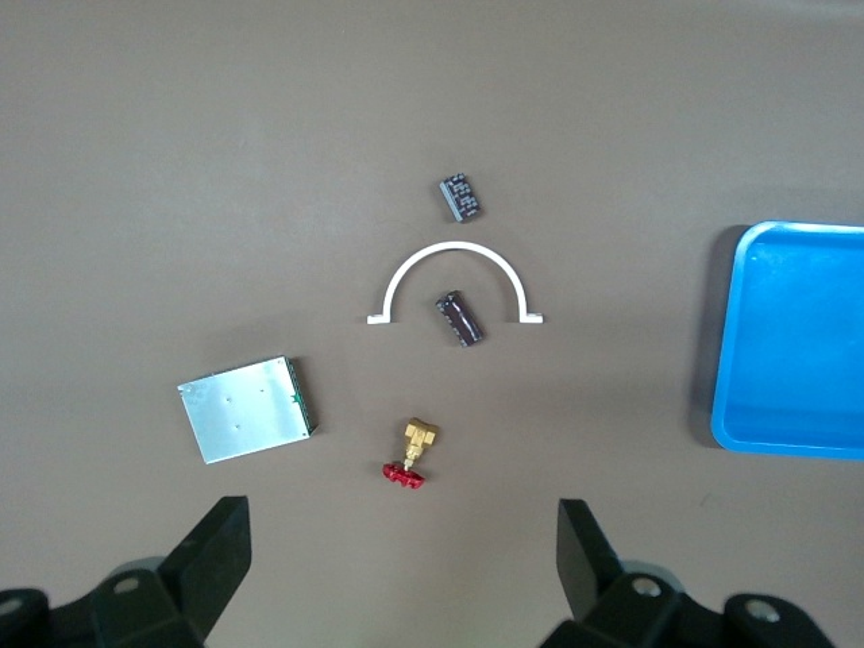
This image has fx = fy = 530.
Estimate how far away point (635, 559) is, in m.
0.655
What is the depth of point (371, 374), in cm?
62.7
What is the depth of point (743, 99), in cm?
57.5
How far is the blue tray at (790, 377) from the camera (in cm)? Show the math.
Actual size ≈ 26.2 cm
Edge pixels: (786, 454), (801, 224)
Size in the image = √((801 − 786)² + (454 − 224)²) = 230 px
Depth = focal length × actual size ÷ size in the image = 530 × 26.2 ÷ 230 = 60.4 cm
